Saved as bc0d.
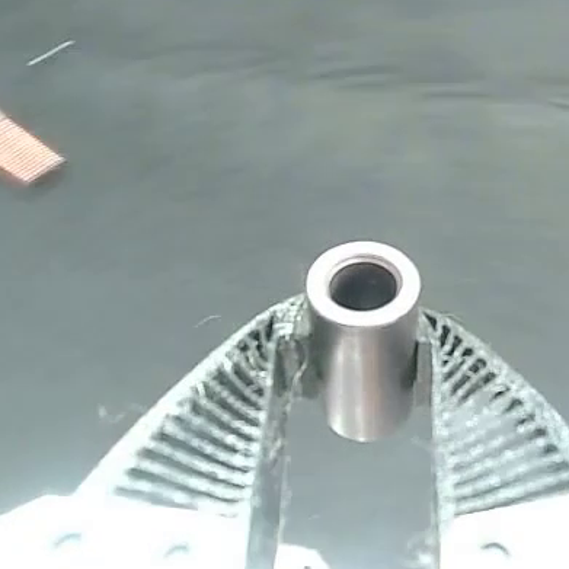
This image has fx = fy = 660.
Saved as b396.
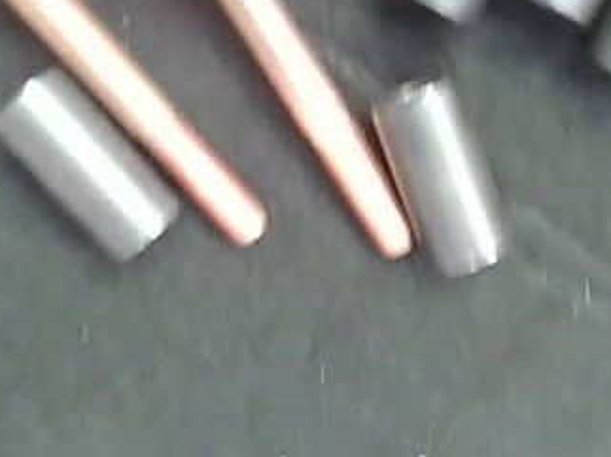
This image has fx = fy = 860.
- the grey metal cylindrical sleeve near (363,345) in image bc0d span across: 1.9 cm
